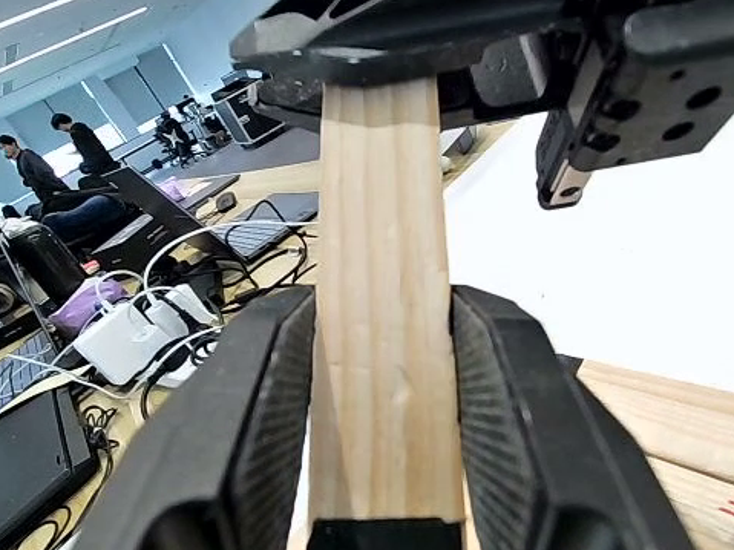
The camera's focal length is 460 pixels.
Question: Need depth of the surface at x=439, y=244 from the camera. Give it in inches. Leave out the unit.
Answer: 3.8

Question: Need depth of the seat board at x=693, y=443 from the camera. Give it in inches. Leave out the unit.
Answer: 9.0

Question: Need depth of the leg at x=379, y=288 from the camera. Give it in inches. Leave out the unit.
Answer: 3.8

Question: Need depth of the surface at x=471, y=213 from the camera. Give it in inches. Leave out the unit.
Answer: 23.1

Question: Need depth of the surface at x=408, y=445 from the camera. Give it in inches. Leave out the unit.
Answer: 3.4

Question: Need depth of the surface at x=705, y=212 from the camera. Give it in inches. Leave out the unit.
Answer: 15.3

